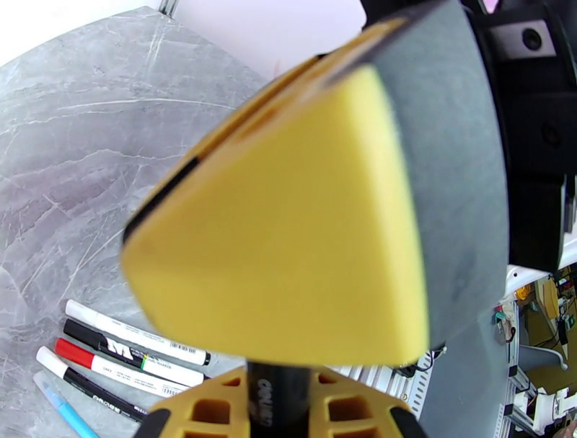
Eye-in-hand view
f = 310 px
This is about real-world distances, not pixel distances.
Measured point to point, the spot at 69,281 and the spot at 272,74 are 54.3 centimeters apart.
Seen from the camera, the spot at 228,29 lies at a depth of 54.2 centimeters.
From the lens, the spot at 69,281 is about 22.9 centimeters away.
From where the picture was taken, the spot at 85,89 is about 32.6 centimeters away.
Weighing the spot at 290,333 against the spot at 449,414 for camera distance, the nearer is the spot at 290,333.
